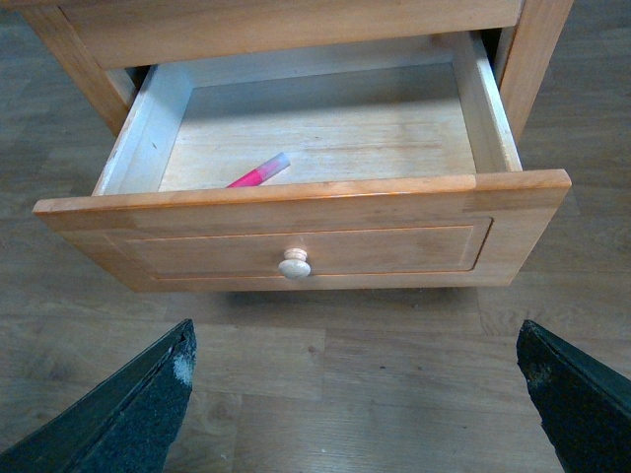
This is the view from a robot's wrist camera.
Seen from the camera, the spot at (351, 333) lies further off than the spot at (231, 29) by about two hundred ninety-four millimetres.
The depth at the pink marker located at (258, 172) is four hundred two millimetres.
The estimated distance from the open drawer located at (394, 247) to the pink marker located at (258, 172) is one hundred seventy-five millimetres.
In camera coordinates, the spot at (141, 363) has a depth of eighty millimetres.
A string stretched from the spot at (516, 104) to the spot at (3, 393) would measure eight hundred sixty-three millimetres.
